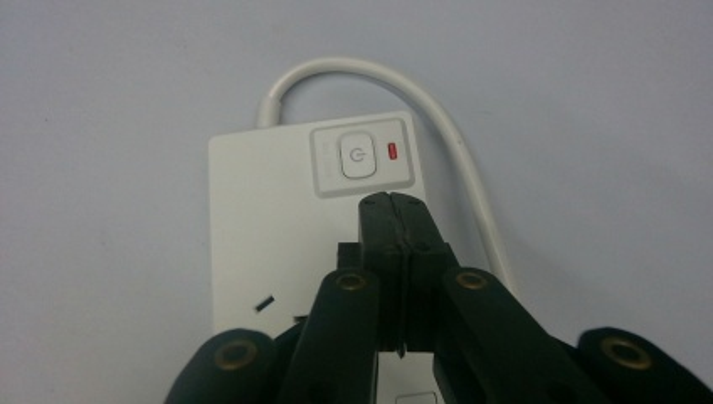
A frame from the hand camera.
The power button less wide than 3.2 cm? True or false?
True.
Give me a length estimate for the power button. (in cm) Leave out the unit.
1.8
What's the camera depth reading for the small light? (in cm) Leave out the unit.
14.1
